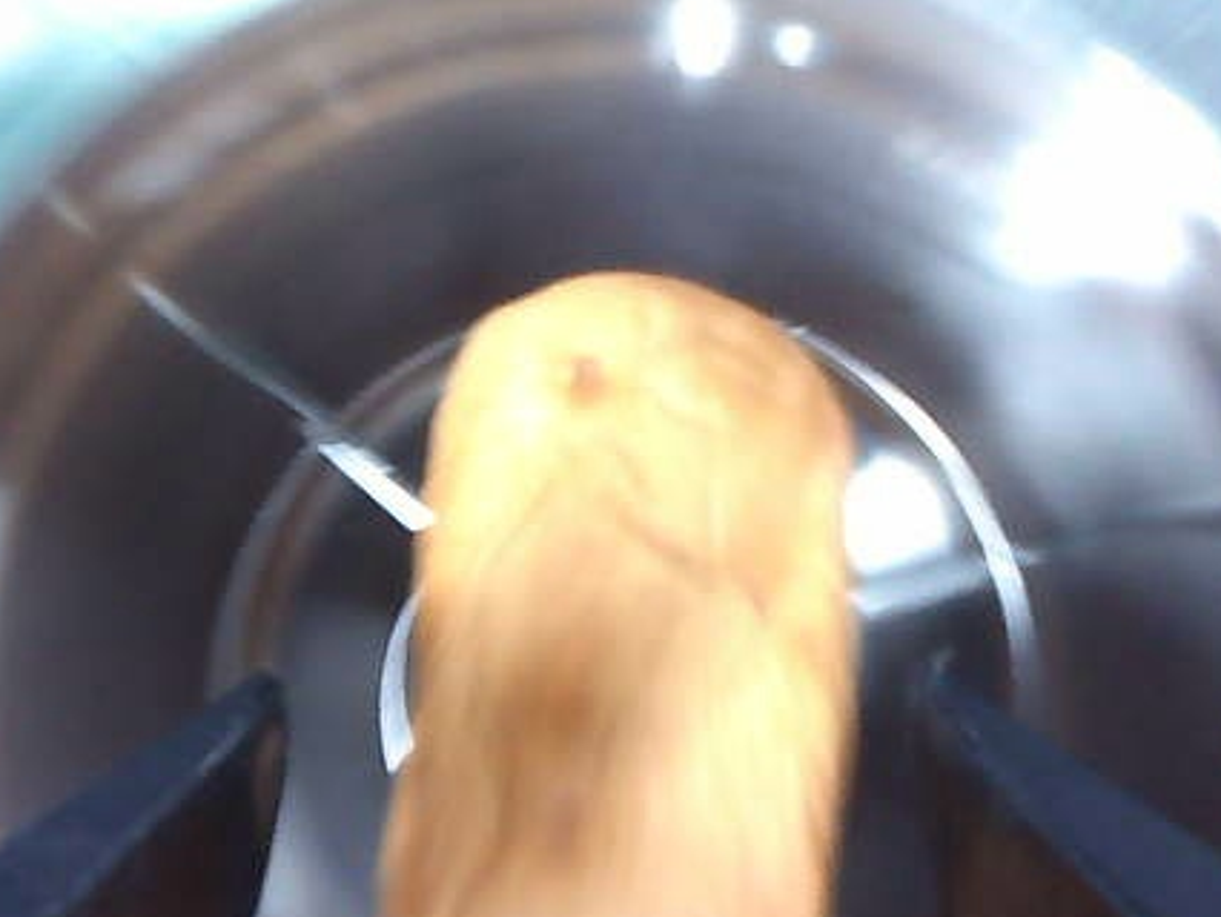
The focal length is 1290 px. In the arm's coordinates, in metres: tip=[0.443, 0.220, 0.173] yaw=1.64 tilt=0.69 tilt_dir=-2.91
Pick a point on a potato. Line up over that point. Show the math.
Potato: at (611, 846)
Going straight down, the gripper lands at: (603, 715)
Gap right in the image ≈ 0.000 m
Gap up in the image ≈ -0.012 m
Image right, in the arm's axes = (cos(yaw), sin(yaw)) = (cos(1.64), sin(1.64)) = (-0.069, 0.998)
Image up, in the arm's axes = (-sin(yaw), cos(yaw)) = (-0.998, -0.069)
Move = gap right × image right + gap up × image up = 0.000 × (-0.069, 0.998) + (-0.012) × (-0.998, -0.069) = (0.012, 0.001) m
Goal = tip + move = (0.443, 0.220) + (0.012, 0.001) = (0.455, 0.221) m
Distance to move = √(0.012² + 0.001²) = 0.012 m
Already lined up (within 0.02 m)? 0.012 < 0.02, so yes
